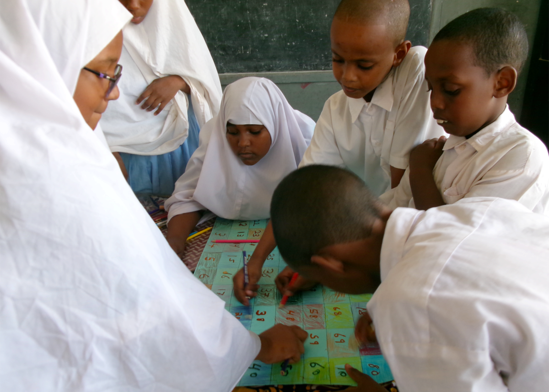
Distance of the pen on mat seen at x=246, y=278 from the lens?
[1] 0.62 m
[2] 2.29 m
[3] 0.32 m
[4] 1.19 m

[4]

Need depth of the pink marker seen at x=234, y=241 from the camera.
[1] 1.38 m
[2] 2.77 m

[1]

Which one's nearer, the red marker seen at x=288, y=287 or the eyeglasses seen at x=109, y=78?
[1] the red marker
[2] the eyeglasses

[2]

